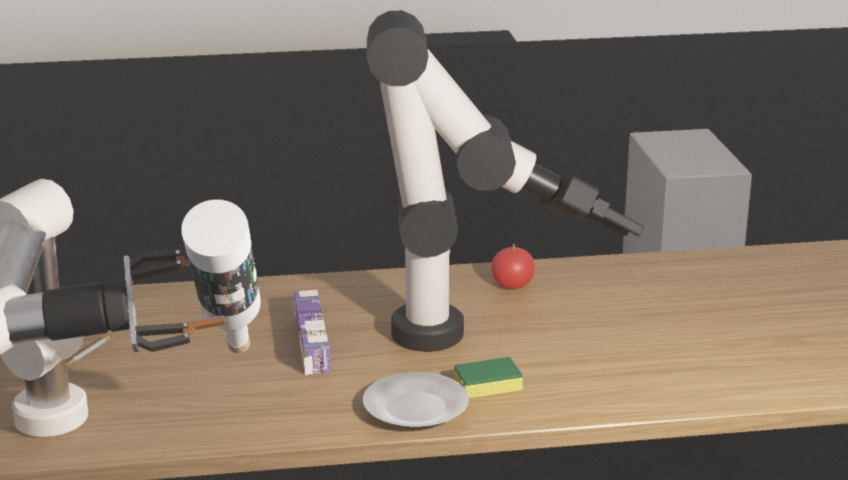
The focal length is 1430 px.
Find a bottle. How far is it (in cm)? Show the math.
Location: (223, 267)
Edge pixels: (195, 283), (254, 269)
Span in pixels = √((254 − 195)² + (283 − 269)²) = 61 px
True span ≈ 7.2 cm
Depth = focal length × true span ÷ span in pixels = 1430 × 7.2 ÷ 61 = 168.8 cm
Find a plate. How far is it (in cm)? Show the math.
Location: (416, 399)
Edge pixels: (363, 399), (468, 399)
Span in pixels = 468 − 363 = 105 px
True span ≈ 14.9 cm
Depth = focal length × true span ÷ span in pixels = 1430 × 14.9 ÷ 105 = 202.9 cm
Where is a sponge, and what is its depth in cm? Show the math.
Location: (489, 377)
Edge pixels: (458, 382), (520, 372)
Span in pixels = √((520 − 458)² + (382 − 372)²) = 63 px
True span ≈ 9.2 cm
Depth = focal length × true span ÷ span in pixels = 1430 × 9.2 ÷ 63 = 208.8 cm
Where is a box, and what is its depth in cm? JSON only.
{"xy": [311, 332], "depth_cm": 216.4}
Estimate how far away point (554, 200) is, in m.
2.135
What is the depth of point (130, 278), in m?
1.782
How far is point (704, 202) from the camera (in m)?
3.574
